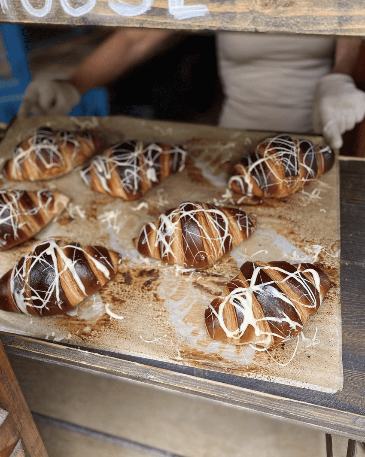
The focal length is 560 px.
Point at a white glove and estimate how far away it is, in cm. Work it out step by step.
Location: (49, 98)
Opposite edges: (21, 102), (80, 93)
Apparent span = √((80 − 21)² + (102 − 93)²) = 60 px
True span ≈ 11.2 cm
Distance = focal length × true span ÷ apparent span = 560 × 11.2 ÷ 60 = 104.5 cm
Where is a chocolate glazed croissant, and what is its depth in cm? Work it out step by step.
Location: (266, 303)
Opposite edges: (207, 329), (327, 278)
Apparent span = √((327 − 207)² + (329 − 278)²) = 130 px
True span ≈ 17.0 cm
Distance = focal length × true span ÷ apparent span = 560 × 17.0 ÷ 130 = 73.2 cm
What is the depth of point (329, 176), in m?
0.899
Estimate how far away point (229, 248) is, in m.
0.811
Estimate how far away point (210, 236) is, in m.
0.795
